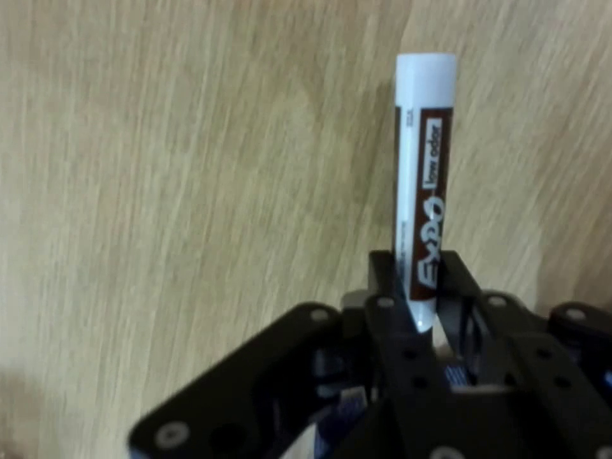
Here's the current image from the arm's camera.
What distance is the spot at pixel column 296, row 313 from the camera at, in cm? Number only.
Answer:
12.1
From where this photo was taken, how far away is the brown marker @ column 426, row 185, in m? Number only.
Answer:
0.142
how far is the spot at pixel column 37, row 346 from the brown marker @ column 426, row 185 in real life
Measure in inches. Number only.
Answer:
7.6
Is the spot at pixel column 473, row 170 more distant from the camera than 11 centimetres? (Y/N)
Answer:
Y
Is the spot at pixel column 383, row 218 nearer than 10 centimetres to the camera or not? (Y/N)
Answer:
N
